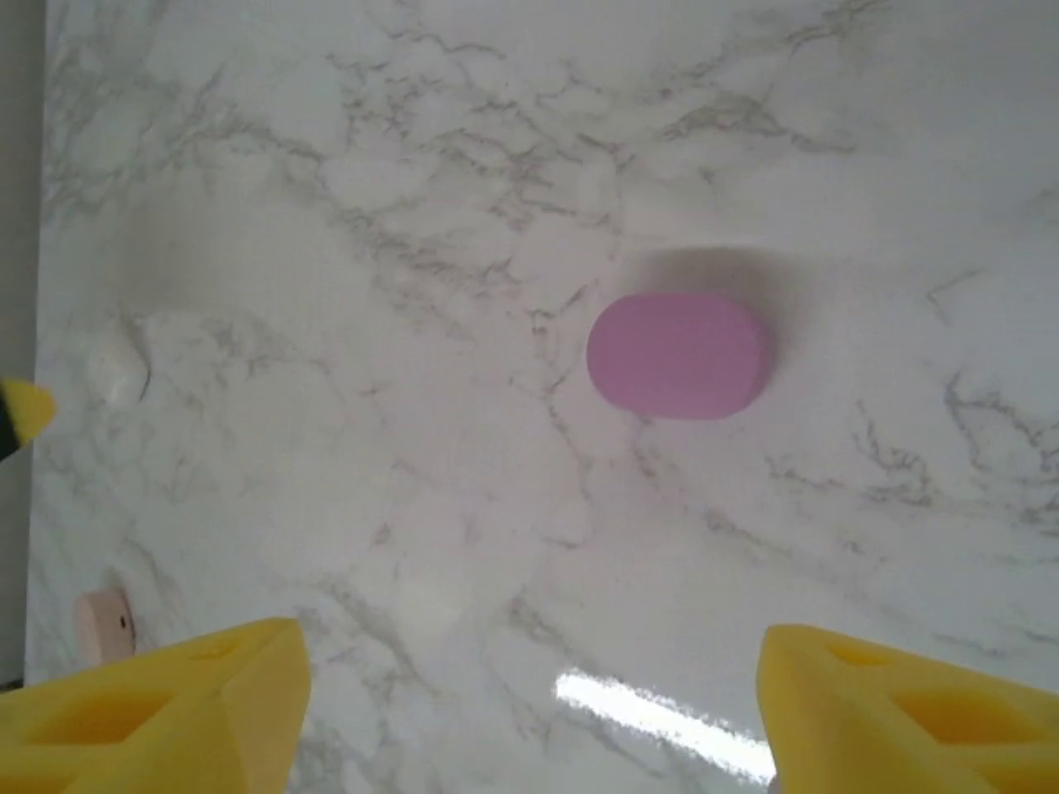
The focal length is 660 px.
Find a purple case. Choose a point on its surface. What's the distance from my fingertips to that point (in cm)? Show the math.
Where the fingertips would meet: pixel (532, 650), depth: about 9.3 cm
Purple case: pixel (677, 356), depth: about 20.6 cm
Forward = object depth - fingertip depth = 20.6 - 9.3 = 11.3 cm
Right of the fingertips: about 4.6 cm
Down from the fingertips: about -5.0 cm
Straight-line distance = sqrt(forward^2 + right^2 + down^2) = sqrt(11.3^2 + 4.6^2 + (-5.0)^2) = 13.2 cm
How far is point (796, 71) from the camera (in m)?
0.208
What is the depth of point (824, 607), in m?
0.205
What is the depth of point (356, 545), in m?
0.332
